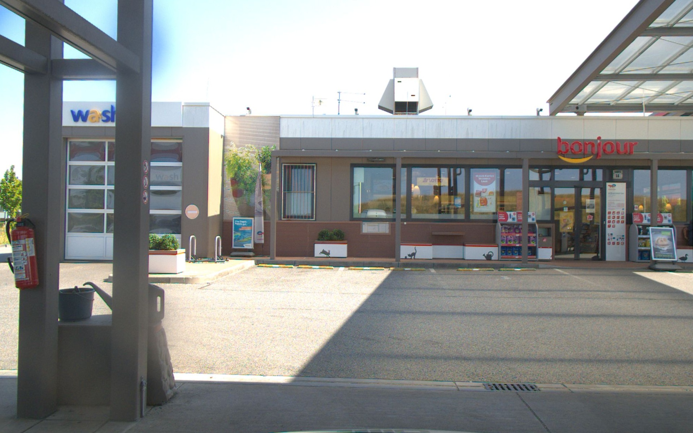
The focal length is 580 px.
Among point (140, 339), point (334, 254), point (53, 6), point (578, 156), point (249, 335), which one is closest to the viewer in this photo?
point (53, 6)

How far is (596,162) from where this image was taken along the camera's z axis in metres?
18.4

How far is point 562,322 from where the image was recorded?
857 centimetres

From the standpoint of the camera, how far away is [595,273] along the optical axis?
49.5 feet

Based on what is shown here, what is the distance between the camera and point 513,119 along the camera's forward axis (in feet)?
60.8

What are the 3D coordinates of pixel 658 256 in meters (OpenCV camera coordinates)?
(8.58, 1.17, 16.29)

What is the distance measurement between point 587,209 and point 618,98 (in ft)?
11.1

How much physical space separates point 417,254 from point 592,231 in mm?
7312

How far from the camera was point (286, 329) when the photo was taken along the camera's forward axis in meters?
7.80

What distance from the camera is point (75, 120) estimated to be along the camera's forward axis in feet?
56.2

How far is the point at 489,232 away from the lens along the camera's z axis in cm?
1845

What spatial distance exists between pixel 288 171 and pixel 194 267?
7932mm

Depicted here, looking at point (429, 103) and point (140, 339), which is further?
point (429, 103)

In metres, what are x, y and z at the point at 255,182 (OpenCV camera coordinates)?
(-3.13, -0.93, 18.78)

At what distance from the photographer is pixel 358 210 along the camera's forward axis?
19.0m

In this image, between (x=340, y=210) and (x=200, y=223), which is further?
(x=340, y=210)

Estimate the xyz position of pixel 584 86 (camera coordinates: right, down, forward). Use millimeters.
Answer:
(6333, -3289, 15852)

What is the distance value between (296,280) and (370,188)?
399 inches

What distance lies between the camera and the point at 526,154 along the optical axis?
55.4ft

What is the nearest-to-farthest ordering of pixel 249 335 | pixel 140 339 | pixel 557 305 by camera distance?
pixel 140 339 < pixel 249 335 < pixel 557 305

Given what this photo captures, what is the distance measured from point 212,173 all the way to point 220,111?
2.09 meters

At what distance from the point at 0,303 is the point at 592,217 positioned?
16.1 m

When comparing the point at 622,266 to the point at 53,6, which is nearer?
the point at 53,6
